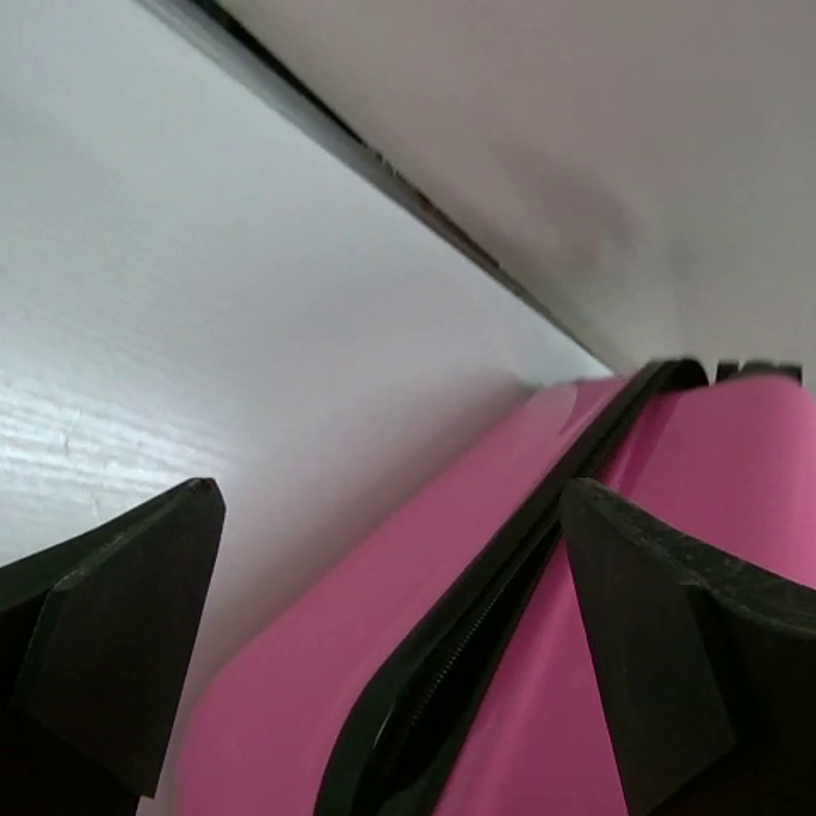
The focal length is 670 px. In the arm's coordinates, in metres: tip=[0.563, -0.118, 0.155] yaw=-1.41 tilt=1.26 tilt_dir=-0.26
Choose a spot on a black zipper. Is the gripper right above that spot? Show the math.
Black zipper: at (407, 723)
Going straight down, the gripper lands at: (88, 505)
Gap right in the image ≈ 0.039 m
Gap up in the image ≈ -0.063 m
Image right, in the arm's axes = (cos(yaw), sin(yaw)) = (cos(-1.41), sin(-1.41)) = (0.160, -0.987)
Image up, in the arm's axes = (-sin(yaw), cos(yaw)) = (0.987, 0.160)
Move = gap right × image right + gap up × image up = 0.039 × (0.160, -0.987) + (-0.063) × (0.987, 0.160) = (-0.056, -0.049) m
New position = tip + move = (0.563, -0.118) + (-0.056, -0.049) = (0.507, -0.167) m
Length of the move = √((-0.056)² + (-0.049)²) = 0.074 m
Lined up (within 0.02 m)? 0.074 ≥ 0.02, so no
